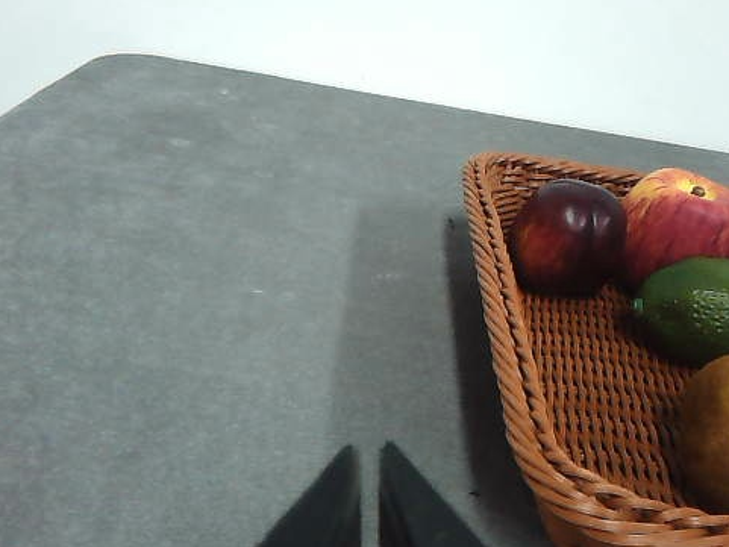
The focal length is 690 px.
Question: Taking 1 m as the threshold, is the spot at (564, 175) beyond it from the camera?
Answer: No.

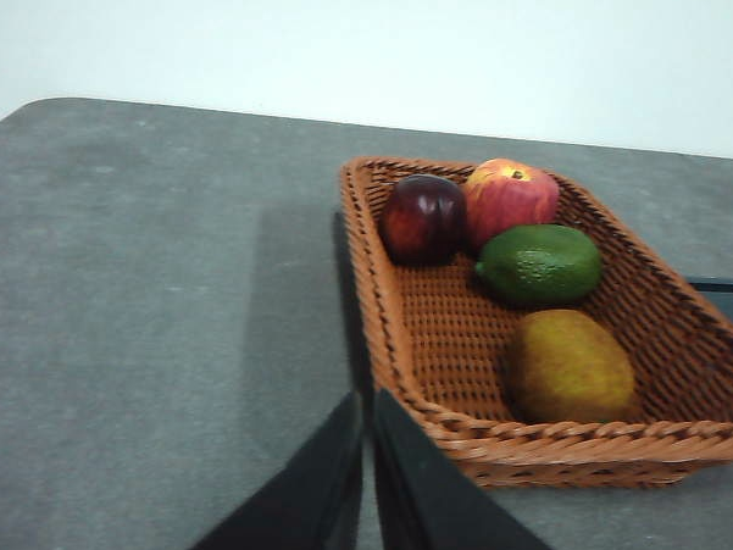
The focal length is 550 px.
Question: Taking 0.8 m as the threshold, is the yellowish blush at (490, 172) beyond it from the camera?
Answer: No.

